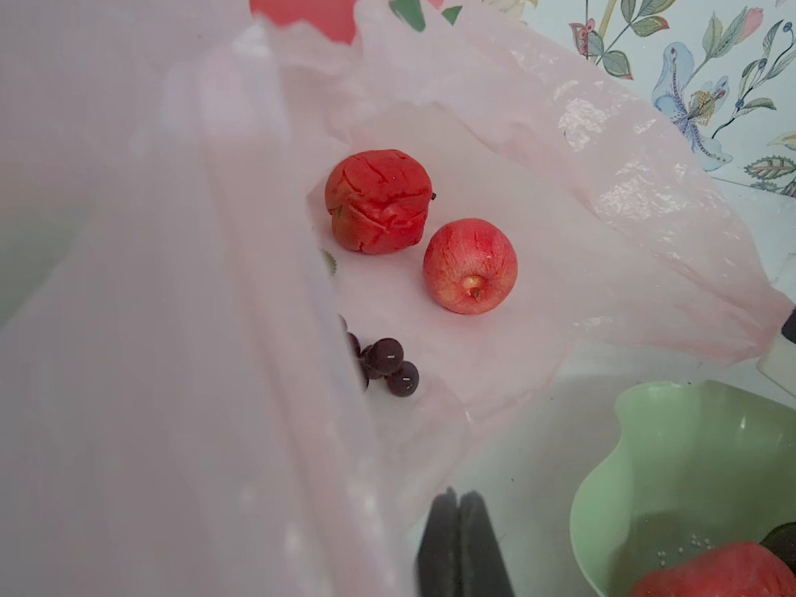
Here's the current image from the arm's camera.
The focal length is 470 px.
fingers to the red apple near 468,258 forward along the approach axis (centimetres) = 20.3
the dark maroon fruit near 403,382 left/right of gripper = left
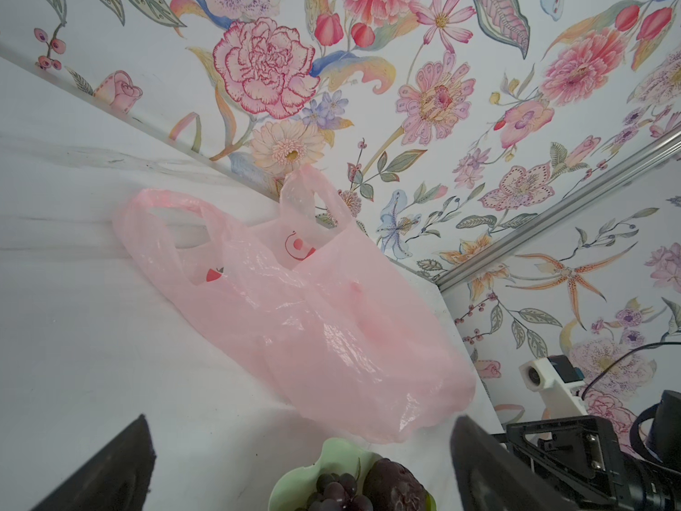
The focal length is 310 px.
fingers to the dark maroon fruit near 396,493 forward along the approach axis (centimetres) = 9.4
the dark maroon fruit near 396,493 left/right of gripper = right
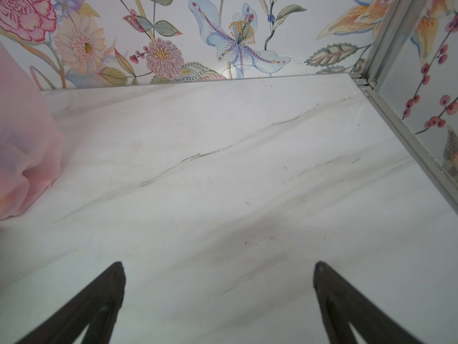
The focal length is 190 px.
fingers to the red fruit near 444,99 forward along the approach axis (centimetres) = 23.0
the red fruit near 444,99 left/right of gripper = right
